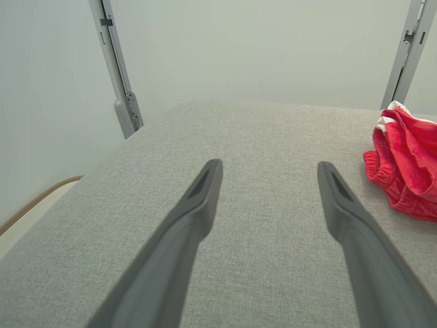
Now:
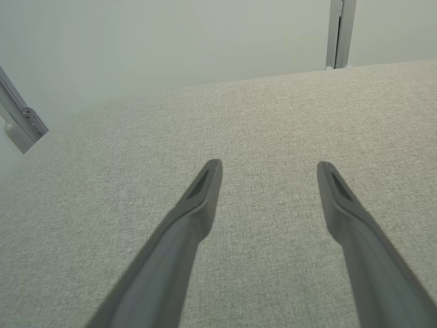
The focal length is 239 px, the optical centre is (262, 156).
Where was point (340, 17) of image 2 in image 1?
[403, 67]
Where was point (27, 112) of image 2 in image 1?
[129, 96]
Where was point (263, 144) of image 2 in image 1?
[326, 149]
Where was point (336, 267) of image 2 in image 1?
hidden
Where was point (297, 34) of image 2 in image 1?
[361, 75]
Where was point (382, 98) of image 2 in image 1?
hidden
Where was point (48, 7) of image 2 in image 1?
[170, 21]
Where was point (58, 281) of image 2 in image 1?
hidden
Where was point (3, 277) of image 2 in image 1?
[153, 188]
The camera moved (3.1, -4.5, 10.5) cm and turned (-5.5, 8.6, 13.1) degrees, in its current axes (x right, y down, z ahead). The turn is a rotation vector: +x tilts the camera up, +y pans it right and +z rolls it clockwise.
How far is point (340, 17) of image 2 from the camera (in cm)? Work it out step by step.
Same point in image 1: (403, 67)
Lens distortion: small
With the camera's turn undone = (403, 67) rotated by (5.5, -8.6, -13.1) degrees = (339, 22)
Shift in y = 22 - 17 = 5 px, too small to triangulate
Estimated depth ~ 70.0 cm
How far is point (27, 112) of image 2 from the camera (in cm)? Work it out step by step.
Same point in image 1: (129, 96)
Lens distortion: too large to triangulate
Estimated depth ~ 70.6 cm
